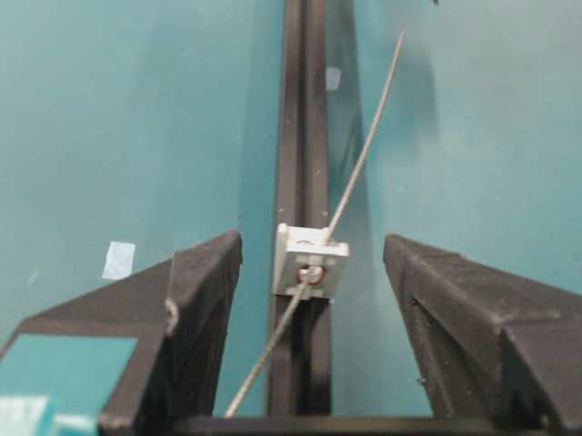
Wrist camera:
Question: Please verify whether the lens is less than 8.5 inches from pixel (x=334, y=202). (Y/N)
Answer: N

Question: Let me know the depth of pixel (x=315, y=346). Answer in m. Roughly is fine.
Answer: 0.19 metres

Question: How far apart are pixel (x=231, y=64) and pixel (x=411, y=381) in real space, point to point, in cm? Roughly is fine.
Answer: 19 centimetres

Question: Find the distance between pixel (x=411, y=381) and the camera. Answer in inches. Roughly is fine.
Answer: 9 inches

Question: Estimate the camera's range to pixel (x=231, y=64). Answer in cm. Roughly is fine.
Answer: 32 centimetres

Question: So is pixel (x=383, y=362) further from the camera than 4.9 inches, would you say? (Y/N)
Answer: Y

